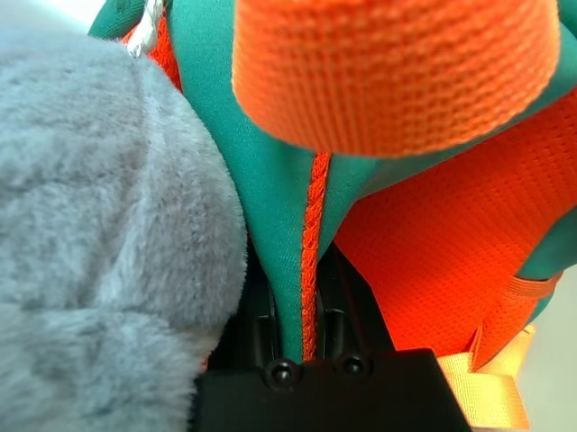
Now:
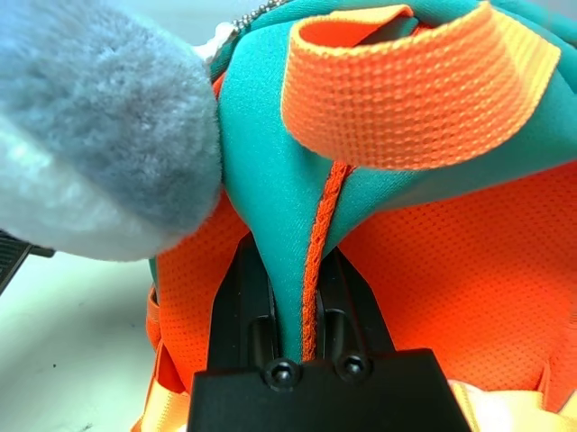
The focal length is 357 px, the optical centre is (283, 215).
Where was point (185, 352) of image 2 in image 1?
hidden
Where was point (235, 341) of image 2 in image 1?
on the gripper
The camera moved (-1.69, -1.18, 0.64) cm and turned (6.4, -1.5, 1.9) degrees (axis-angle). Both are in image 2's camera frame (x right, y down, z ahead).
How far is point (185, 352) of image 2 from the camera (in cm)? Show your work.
Same point in image 1: hidden, so can't triangulate
Depth by eye ~ 12.8 cm
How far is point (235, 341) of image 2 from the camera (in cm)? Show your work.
Same point in image 1: it moves with the camera, so can't triangulate
Depth by eye ~ 8.0 cm
